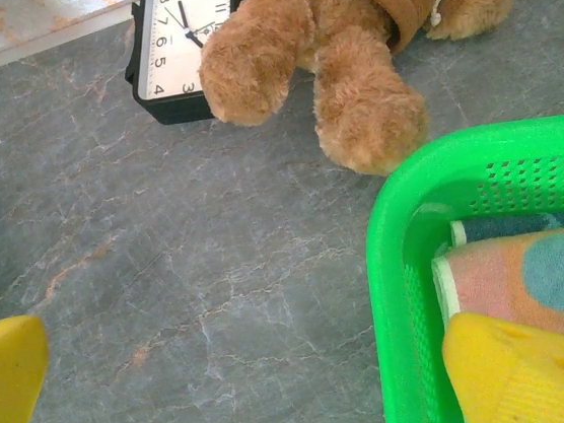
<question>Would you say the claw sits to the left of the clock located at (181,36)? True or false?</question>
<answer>false</answer>
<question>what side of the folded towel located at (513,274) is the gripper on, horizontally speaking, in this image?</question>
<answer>left</answer>
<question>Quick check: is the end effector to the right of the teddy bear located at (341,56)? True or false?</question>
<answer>false</answer>
